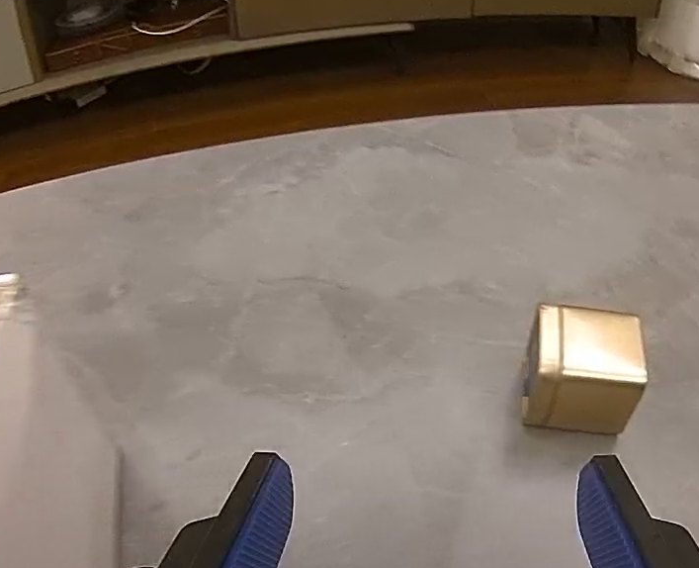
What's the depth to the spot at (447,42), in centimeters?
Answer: That's 163.1cm.
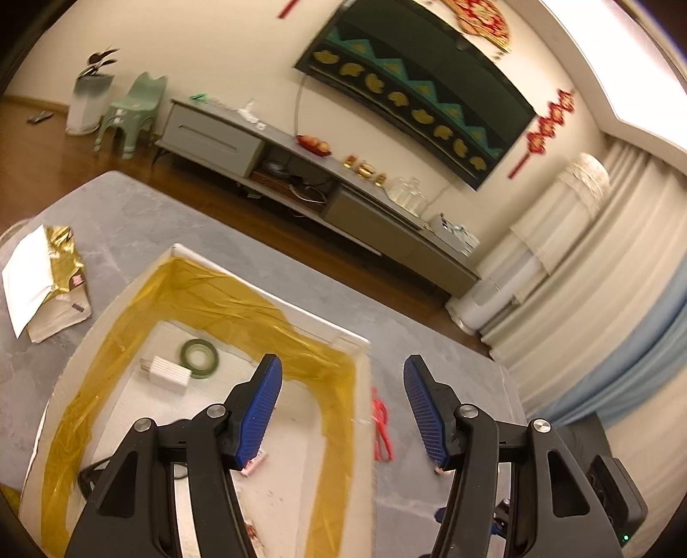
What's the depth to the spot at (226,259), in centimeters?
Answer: That's 41.0cm.
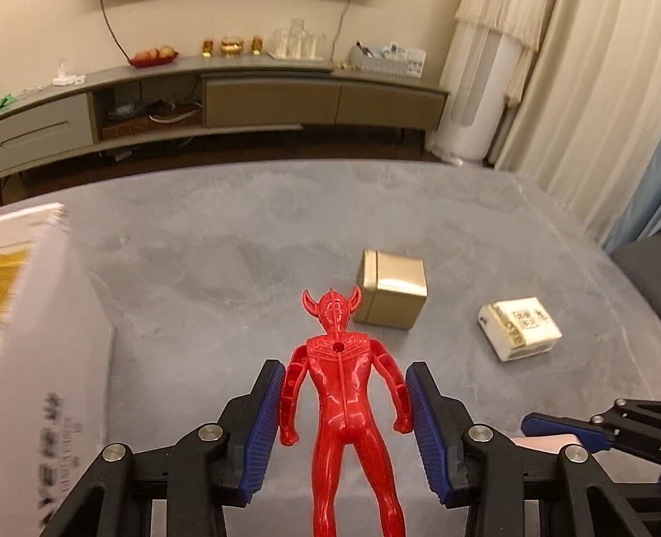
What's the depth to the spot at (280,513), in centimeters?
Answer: That's 16.0cm.
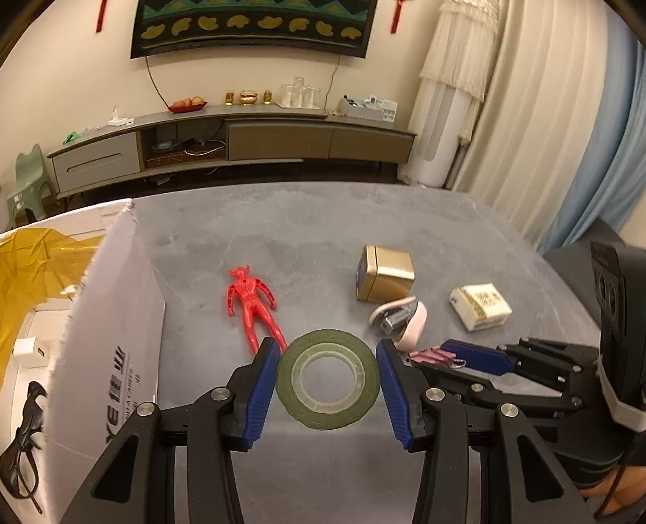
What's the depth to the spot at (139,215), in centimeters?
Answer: That's 34.3cm.
